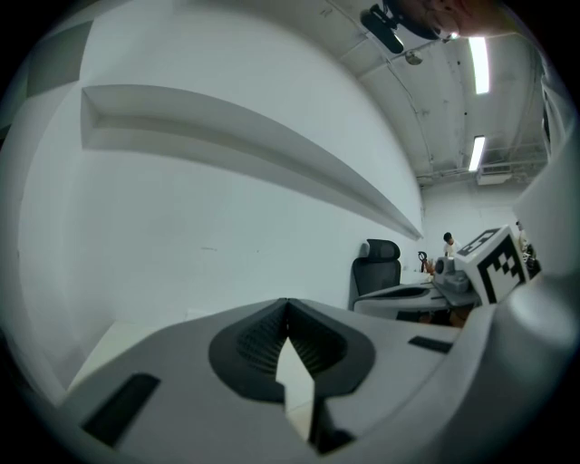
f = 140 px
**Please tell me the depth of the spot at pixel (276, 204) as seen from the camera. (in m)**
Maybe 0.564 meters.

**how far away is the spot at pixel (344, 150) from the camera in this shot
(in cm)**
The spot at pixel (344, 150) sits about 59.7 centimeters away.

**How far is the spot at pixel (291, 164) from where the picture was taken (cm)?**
Looks like 61.1 centimeters.

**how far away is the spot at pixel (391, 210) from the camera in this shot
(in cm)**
About 120.9 centimeters from the camera.

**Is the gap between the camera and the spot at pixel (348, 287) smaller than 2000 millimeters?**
yes

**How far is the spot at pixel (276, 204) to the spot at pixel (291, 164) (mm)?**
It comes to 219 millimeters.

